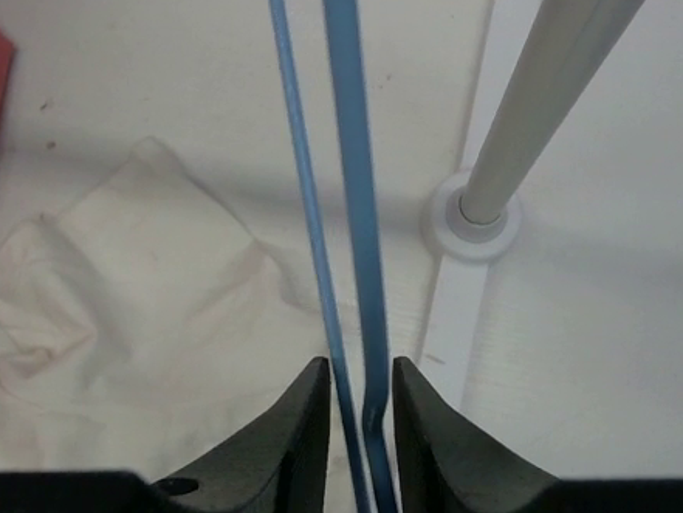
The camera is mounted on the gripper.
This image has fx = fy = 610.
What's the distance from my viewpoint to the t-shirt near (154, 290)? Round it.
15 inches
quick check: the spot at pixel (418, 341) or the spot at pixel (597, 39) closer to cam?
the spot at pixel (597, 39)
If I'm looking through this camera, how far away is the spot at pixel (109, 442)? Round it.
13 inches
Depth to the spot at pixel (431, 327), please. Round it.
14 inches
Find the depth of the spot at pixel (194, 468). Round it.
3 inches
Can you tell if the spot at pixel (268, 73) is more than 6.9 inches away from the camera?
yes
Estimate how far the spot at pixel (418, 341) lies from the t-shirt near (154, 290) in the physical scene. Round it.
7 inches
